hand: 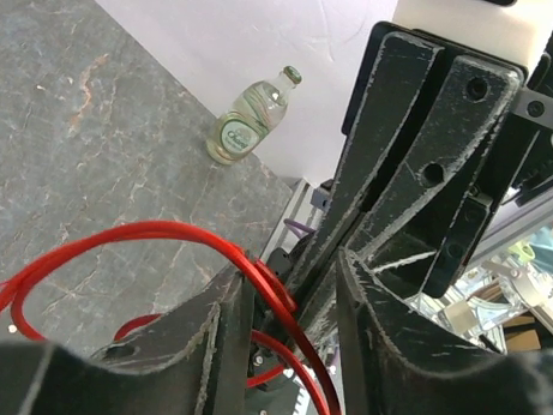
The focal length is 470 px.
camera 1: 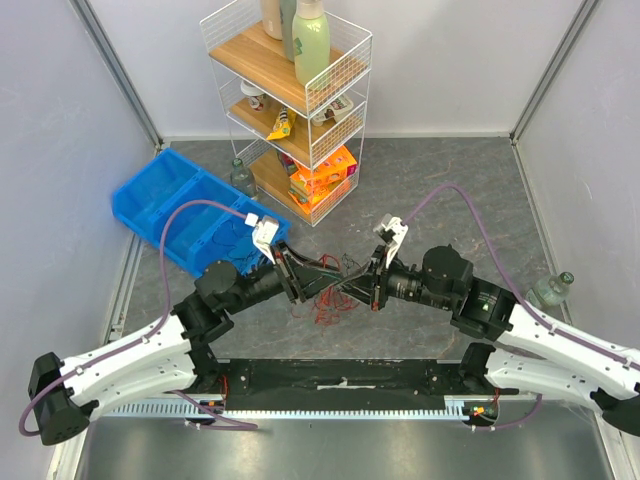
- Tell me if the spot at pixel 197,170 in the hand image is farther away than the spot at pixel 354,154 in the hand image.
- Yes.
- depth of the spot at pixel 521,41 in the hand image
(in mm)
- 162 mm.
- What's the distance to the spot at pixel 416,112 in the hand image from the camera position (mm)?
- It's about 170 mm away.
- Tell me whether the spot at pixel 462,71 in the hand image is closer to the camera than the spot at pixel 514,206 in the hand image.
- Yes.
